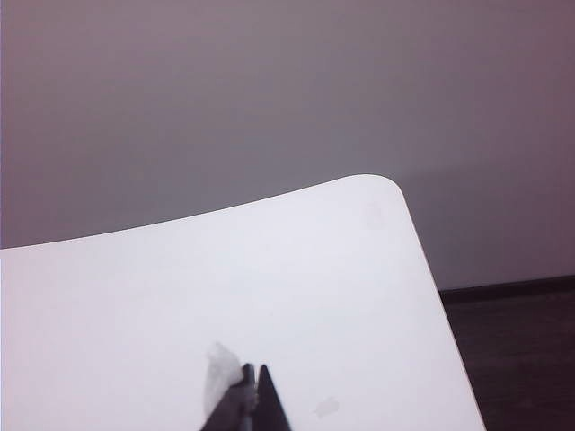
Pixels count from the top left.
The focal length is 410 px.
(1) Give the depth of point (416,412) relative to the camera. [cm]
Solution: 26.6 cm
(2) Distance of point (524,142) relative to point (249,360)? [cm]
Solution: 70.8 cm
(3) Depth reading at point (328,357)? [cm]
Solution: 31.1 cm
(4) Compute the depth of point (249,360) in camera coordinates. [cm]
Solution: 32.5 cm
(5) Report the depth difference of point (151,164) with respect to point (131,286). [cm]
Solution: 41.6 cm
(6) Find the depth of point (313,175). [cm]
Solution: 84.2 cm
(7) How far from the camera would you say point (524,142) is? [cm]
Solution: 78.4 cm
